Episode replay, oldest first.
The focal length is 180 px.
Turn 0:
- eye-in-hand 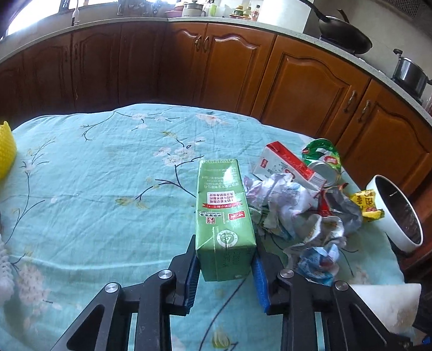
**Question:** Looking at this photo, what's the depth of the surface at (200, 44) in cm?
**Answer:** ~89.6 centimeters

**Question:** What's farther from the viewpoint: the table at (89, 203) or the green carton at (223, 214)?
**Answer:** The table

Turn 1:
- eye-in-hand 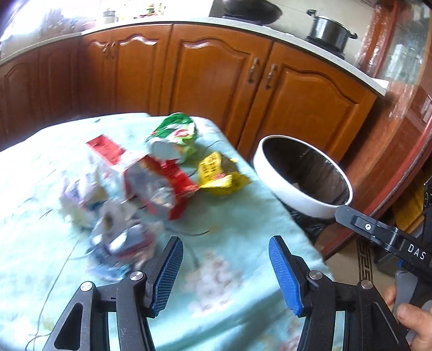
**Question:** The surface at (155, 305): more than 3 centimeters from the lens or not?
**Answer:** Yes

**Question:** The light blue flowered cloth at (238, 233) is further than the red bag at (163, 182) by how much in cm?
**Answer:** ~2.7 centimeters

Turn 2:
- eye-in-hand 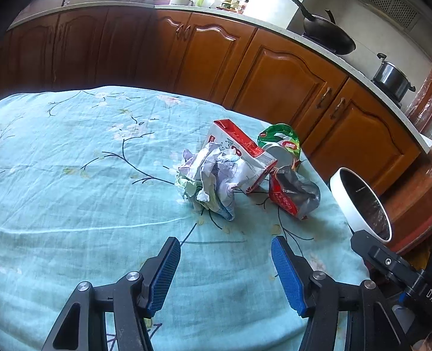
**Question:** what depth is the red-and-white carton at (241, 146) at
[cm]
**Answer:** ~21.3 centimeters

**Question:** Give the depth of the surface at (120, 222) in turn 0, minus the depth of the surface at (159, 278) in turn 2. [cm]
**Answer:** 9.7 centimeters

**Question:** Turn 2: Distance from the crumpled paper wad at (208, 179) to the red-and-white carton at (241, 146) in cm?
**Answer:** ~6.9 centimeters

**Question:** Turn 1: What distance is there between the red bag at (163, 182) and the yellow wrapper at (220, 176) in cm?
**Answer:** ~5.7 centimeters

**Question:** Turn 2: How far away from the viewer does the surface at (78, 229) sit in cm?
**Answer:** ~13.1 centimeters

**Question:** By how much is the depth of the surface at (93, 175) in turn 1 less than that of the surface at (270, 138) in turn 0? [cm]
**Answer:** 19.2 centimeters

